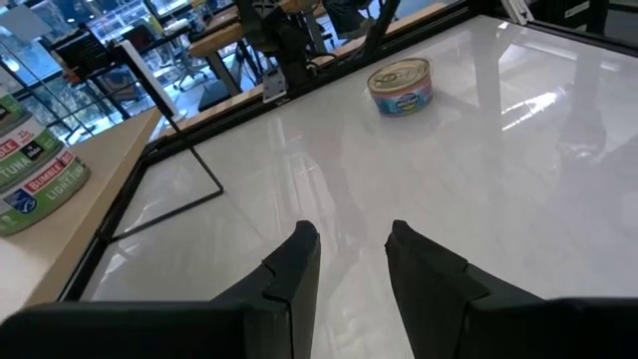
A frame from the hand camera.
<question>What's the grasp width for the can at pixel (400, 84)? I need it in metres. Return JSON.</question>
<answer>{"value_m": 0.077}</answer>
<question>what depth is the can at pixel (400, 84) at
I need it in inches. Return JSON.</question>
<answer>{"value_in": 16.5}</answer>
